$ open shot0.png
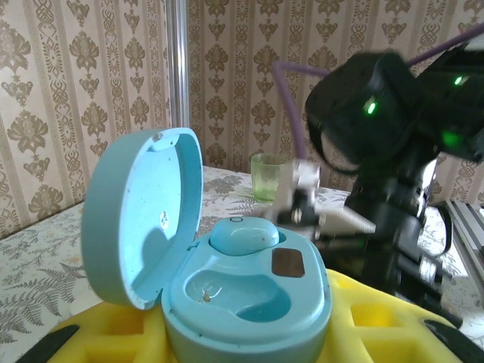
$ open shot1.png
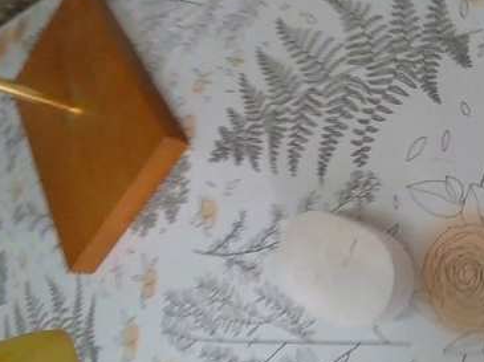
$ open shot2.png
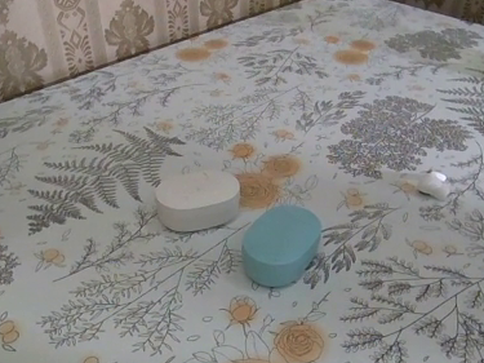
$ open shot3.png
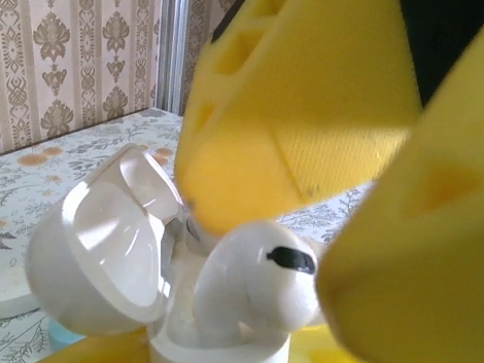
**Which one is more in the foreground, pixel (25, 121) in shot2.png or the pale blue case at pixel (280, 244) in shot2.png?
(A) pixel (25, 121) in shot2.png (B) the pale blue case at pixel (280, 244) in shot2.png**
B

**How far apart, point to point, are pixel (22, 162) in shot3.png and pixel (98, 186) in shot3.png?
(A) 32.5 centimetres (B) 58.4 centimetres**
B

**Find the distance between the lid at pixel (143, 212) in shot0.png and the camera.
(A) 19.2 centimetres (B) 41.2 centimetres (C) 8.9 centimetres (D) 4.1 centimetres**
C

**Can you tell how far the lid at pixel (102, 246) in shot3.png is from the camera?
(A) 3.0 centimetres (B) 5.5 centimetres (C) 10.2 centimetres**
B

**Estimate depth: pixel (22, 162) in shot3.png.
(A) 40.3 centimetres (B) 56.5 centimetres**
B

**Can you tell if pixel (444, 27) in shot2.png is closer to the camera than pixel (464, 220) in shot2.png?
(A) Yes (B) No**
B

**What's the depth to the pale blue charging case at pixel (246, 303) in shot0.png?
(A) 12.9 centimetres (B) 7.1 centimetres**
B

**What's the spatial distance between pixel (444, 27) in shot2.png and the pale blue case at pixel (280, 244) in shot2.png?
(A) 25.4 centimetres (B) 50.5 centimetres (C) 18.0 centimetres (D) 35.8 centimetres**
B

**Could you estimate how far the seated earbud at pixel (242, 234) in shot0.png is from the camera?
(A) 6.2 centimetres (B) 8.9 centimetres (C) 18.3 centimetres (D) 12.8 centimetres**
B

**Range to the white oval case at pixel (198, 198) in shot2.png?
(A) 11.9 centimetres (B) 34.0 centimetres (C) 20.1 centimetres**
B

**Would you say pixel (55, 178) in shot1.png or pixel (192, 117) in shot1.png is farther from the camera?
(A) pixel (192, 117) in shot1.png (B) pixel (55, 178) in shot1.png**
B

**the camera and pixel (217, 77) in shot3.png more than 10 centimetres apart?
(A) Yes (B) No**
B

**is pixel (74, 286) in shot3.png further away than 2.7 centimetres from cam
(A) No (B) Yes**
B

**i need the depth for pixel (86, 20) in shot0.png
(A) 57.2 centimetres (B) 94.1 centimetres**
A

